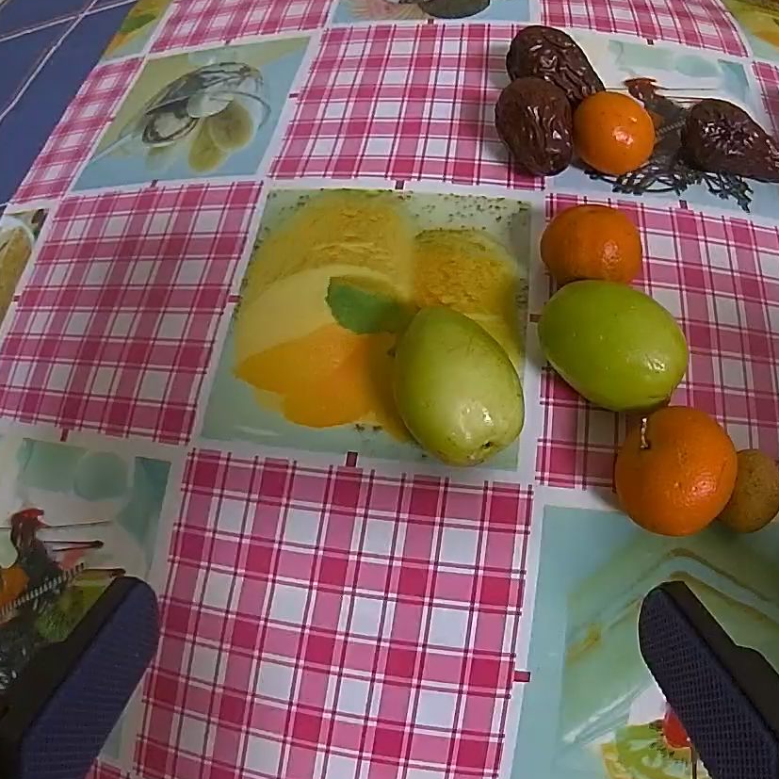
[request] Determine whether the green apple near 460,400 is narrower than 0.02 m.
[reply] No.
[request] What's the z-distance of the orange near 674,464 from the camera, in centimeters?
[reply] 15.0 cm.
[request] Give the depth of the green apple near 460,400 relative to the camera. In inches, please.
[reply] 6.4 in.
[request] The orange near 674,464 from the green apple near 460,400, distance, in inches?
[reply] 2.6 in.
